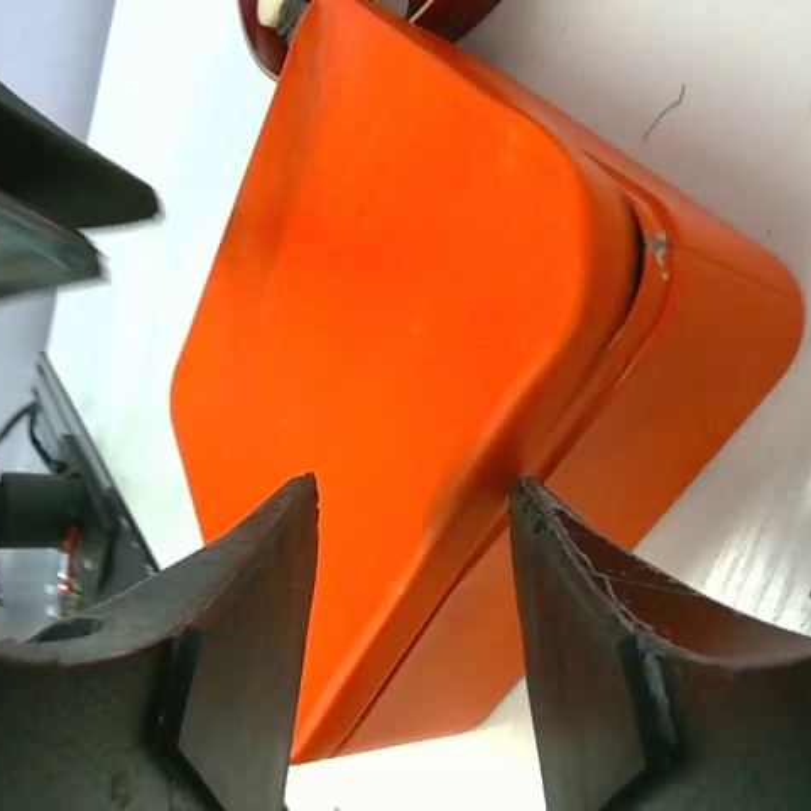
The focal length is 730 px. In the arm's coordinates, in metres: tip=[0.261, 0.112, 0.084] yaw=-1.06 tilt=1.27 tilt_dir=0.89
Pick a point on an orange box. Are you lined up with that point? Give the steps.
Orange box: at (484, 320)
Where the gripper would land if it went straight down: (437, 492)
Offset right in the picture ≈ 0.014 m
Offset up in the picture ≈ 0.035 m
Picture right, in the arm's axes = (cos(yaw), sin(yaw)) = (cos(-1.06), sin(-1.06)) = (0.489, -0.872)
Picture up, in the arm's axes = (-sin(yaw), cos(yaw)) = (0.872, 0.489)
Move = offset right × picture right + offset up × picture up = 0.014 × (0.489, -0.872) + 0.035 × (0.872, 0.489) = (0.037, 0.005) m
Goal = tip + move = (0.261, 0.112) + (0.037, 0.005) = (0.298, 0.117) m
Length of the move = √(0.037² + 0.005²) = 0.037 m
Lined up (within 0.02 m)? 0.037 ≥ 0.02, so no
